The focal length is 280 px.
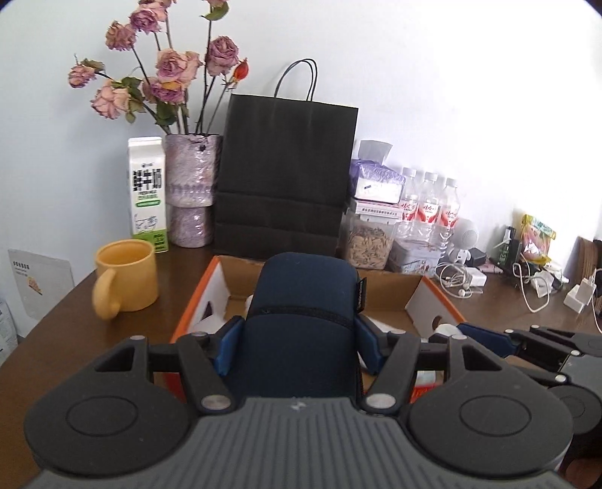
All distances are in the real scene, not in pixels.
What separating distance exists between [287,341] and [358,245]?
47.2 centimetres

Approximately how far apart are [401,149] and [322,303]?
1.944ft

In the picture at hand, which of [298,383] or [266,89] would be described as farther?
[266,89]

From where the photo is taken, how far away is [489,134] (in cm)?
58.9

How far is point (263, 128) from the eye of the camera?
19.66 inches

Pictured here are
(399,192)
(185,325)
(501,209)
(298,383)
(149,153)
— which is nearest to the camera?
(298,383)

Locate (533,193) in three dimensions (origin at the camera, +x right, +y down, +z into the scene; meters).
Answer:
(0.749, -0.183, 0.652)

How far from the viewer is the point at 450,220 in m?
0.629

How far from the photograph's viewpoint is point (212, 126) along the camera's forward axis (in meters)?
0.552

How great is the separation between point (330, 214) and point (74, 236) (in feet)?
2.519

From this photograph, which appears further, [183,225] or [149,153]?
[183,225]

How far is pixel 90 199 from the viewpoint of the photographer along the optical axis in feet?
2.059

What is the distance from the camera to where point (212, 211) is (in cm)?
57.6

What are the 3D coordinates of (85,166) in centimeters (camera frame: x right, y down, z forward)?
(-59.3, -23.7, 59.0)

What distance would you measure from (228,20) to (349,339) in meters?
0.706

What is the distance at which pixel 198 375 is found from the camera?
0.070 meters

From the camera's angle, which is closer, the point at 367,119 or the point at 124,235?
the point at 367,119

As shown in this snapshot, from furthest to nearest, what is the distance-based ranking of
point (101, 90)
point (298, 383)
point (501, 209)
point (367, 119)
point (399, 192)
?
1. point (501, 209)
2. point (367, 119)
3. point (399, 192)
4. point (101, 90)
5. point (298, 383)

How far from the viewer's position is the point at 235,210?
550 millimetres

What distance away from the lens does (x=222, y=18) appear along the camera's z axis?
1.557ft

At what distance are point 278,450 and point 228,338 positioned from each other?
72 mm

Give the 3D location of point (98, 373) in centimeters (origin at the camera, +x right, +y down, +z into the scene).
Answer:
(-5.7, 3.5, 5.9)

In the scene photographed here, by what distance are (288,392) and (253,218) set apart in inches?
18.78
